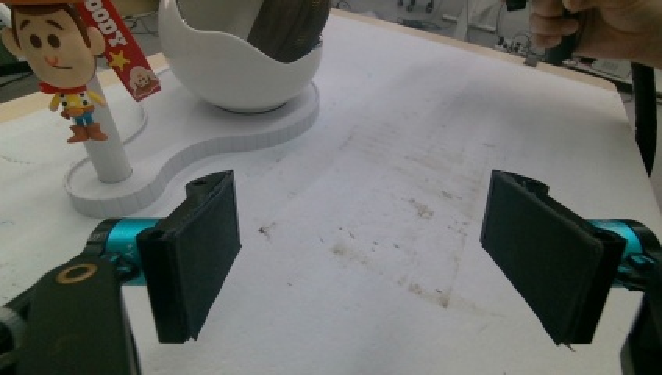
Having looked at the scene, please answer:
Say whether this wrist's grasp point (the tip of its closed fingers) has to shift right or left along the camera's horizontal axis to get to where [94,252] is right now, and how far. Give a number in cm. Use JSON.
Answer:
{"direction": "left", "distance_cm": 6.3}

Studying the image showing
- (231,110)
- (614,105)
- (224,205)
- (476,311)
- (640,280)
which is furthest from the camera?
(614,105)

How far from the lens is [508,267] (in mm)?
94

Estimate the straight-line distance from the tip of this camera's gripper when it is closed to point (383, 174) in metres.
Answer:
0.18

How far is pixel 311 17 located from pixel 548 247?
0.804 feet

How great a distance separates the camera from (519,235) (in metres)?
0.09

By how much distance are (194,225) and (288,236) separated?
0.472 ft

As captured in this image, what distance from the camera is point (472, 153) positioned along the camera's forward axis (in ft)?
1.07

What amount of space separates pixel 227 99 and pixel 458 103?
27.6 cm

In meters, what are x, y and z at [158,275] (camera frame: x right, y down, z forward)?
(-0.036, 0.019, 0.070)

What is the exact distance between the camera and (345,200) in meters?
0.25

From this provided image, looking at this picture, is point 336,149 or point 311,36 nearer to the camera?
point 311,36

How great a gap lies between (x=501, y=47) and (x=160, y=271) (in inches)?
124.53

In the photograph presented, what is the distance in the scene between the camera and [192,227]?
7.6 cm

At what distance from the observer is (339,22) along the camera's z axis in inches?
24.42

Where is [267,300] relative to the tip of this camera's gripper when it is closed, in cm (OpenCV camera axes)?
(-4.4, 5.4, 6.8)

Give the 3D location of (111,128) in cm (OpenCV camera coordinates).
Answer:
(-13.3, -3.5, 20.5)

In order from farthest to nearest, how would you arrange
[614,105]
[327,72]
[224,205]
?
[614,105] → [327,72] → [224,205]

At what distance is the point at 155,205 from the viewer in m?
0.23

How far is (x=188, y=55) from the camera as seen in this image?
0.25m

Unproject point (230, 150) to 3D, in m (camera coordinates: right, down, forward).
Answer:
(-0.082, -0.030, 0.281)

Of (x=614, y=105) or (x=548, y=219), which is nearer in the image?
(x=548, y=219)

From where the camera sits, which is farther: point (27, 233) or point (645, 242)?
point (27, 233)

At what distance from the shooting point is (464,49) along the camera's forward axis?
1.983 ft

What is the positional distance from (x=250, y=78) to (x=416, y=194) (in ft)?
0.52

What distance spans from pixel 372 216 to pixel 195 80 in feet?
0.56

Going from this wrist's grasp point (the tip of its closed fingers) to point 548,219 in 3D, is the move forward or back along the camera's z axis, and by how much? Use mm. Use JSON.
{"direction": "back", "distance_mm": 34}
